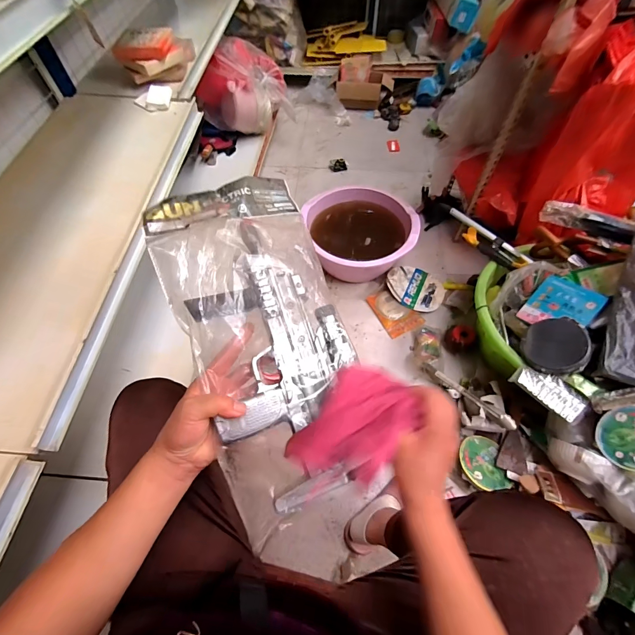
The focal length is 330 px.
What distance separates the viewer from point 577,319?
30.67 inches

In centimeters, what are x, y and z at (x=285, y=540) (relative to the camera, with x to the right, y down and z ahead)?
(-7.6, 53.1, 78.4)

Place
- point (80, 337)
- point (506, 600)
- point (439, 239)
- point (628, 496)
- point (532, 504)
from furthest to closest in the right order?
point (439, 239) → point (628, 496) → point (80, 337) → point (532, 504) → point (506, 600)

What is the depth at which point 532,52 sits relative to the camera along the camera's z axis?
2.623 feet

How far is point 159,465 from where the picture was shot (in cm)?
33.6

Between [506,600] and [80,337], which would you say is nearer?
[506,600]

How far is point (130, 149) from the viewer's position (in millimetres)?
800

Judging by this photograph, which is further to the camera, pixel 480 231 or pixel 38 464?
pixel 480 231

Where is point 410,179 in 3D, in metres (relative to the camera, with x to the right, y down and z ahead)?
(0.420, -0.621, 1.483)

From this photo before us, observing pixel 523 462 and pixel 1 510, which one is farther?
pixel 523 462

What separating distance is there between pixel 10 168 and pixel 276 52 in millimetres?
1579

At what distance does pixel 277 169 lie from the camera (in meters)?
1.50

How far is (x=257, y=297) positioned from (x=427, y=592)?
338 mm

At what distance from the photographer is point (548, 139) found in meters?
0.90

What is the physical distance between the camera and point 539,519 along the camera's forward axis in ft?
1.37

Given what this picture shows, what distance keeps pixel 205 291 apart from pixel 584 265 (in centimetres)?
95.1

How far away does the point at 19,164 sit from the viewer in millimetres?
771

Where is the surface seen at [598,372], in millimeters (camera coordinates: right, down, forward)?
(622, 122, 729)

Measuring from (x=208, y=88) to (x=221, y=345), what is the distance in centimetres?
141.2

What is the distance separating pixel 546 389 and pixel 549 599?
0.50 metres

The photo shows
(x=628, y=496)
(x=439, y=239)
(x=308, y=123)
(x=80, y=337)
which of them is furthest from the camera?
(x=308, y=123)

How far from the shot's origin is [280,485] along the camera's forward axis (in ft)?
1.19

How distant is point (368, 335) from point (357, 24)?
6.410 ft
